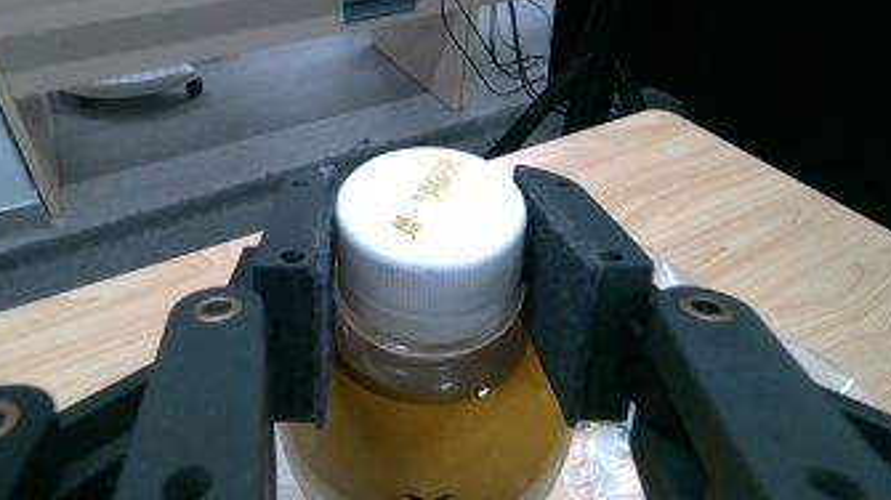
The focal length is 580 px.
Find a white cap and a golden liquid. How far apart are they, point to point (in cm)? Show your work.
White cap: at (429, 200), depth ≈ 9.0 cm
Golden liquid: at (480, 448), depth ≈ 8.4 cm
Gap in the image plane ≈ 3.7 cm
Depth gap = 9.0 − 8.4 = 0.6 cm
Straight-line distance = √(gap in the image plane² + depth gap²) = √(3.7² + 0.6²) = 3.7 cm
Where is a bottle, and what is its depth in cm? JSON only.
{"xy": [445, 421], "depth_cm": 8.4}
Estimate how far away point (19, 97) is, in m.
1.249
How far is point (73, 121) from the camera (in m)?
1.774
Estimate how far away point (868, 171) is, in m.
1.214
